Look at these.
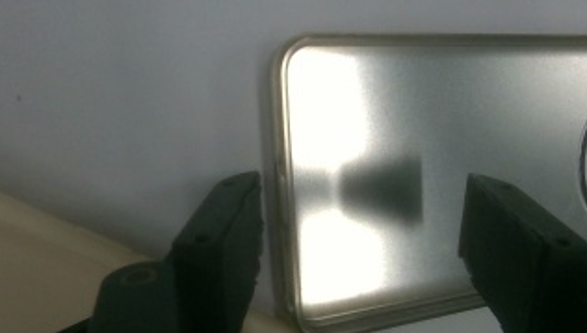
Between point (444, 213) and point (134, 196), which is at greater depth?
point (444, 213)
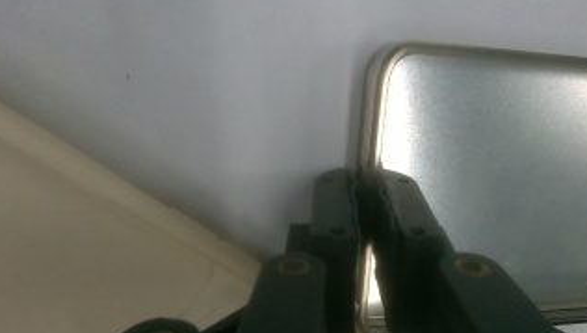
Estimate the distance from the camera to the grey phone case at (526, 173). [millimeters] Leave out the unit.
119
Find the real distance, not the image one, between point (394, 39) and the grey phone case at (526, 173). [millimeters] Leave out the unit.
60
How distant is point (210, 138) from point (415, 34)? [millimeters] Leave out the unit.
58
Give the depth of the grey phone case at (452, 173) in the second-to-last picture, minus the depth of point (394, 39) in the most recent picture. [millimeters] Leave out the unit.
21
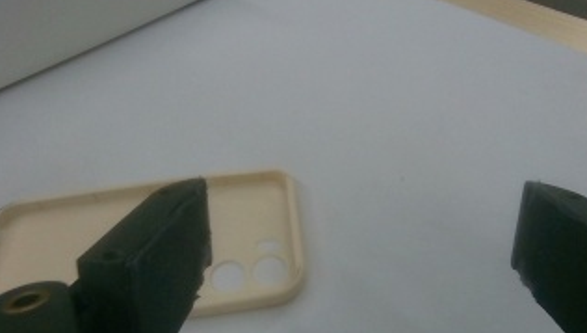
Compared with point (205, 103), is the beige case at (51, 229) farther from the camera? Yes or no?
No
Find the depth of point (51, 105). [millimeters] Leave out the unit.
312
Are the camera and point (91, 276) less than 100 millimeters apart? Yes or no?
Yes
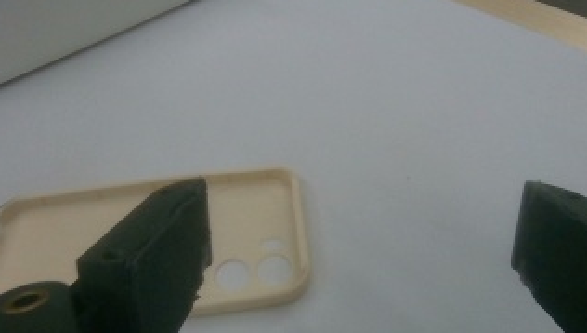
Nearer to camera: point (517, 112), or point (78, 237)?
point (78, 237)
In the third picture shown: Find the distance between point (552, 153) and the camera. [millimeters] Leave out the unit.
237
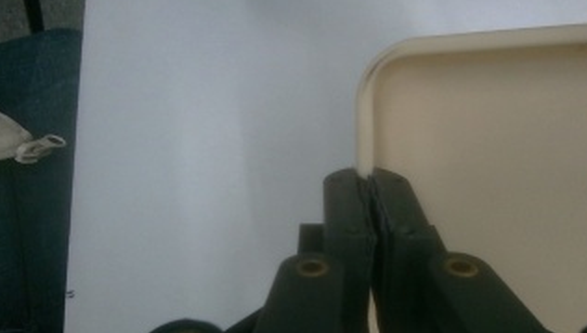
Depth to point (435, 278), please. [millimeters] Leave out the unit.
67
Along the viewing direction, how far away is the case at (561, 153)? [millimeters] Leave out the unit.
137
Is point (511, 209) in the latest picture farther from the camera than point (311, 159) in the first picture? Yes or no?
Yes
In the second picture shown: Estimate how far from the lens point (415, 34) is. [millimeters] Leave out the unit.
102
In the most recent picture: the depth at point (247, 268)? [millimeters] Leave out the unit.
170
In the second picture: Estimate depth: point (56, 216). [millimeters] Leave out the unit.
98
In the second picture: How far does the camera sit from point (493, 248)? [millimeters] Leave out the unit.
110
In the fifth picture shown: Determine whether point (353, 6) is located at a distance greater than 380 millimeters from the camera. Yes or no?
No
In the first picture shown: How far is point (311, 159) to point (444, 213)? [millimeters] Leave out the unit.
48
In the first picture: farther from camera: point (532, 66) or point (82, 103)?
point (532, 66)
